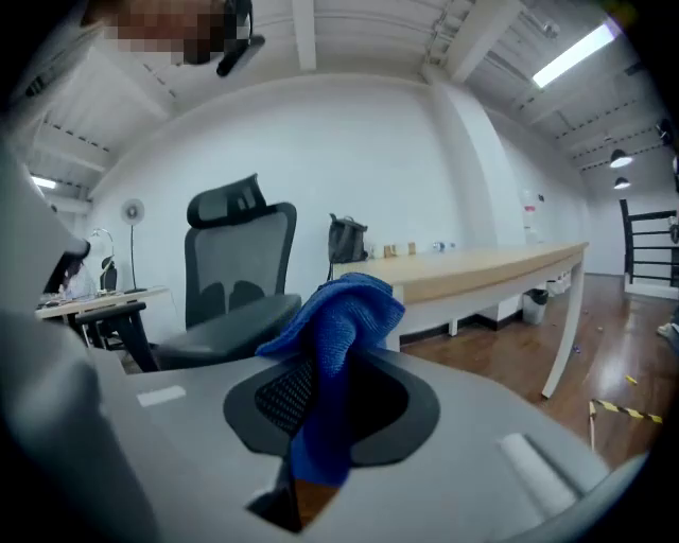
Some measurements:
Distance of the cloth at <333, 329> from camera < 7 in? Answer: Yep.
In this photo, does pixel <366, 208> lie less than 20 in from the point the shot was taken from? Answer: Nope.
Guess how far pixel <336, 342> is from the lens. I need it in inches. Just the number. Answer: 3.7
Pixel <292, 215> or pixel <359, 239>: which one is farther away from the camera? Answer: pixel <359, 239>
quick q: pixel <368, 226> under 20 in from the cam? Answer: Nope.
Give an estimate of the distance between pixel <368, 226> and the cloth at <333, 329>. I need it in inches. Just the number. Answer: 38.7
